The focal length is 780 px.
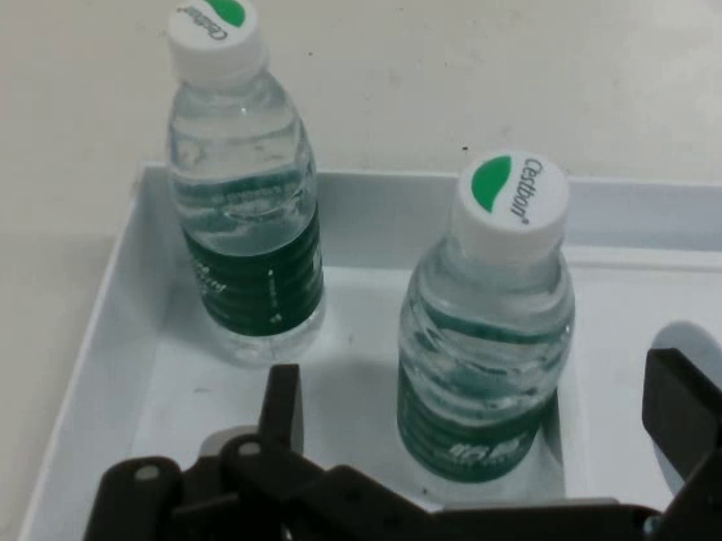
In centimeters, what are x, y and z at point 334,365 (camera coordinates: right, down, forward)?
(-1.3, 4.8, 39.3)

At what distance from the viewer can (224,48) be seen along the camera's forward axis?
25.2 centimetres

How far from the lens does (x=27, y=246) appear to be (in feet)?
1.466

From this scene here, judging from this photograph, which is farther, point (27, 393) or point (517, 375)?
point (27, 393)

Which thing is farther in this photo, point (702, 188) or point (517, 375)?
point (702, 188)

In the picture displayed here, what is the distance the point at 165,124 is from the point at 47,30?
140mm

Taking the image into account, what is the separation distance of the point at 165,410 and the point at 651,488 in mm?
222

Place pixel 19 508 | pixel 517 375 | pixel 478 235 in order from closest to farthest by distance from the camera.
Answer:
pixel 478 235, pixel 517 375, pixel 19 508

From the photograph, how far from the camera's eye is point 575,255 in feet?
1.112

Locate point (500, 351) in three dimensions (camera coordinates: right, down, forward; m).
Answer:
(0.044, 0.026, 0.248)

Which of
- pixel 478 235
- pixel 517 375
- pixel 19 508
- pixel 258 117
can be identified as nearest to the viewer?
pixel 478 235

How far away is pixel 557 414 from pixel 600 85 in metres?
0.295

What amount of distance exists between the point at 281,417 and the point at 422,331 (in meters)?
0.113

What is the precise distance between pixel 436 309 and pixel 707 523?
14.8cm

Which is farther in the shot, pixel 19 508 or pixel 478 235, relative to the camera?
pixel 19 508

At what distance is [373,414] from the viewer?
0.377 m

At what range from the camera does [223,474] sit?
0.133 m

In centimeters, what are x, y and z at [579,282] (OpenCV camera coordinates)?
(9.3, 0.5, 33.4)

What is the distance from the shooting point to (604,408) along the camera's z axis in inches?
11.91

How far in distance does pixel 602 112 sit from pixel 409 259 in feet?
0.599

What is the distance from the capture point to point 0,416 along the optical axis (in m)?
0.383

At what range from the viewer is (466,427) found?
27.9cm

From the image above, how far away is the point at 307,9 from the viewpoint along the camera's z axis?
1.883ft
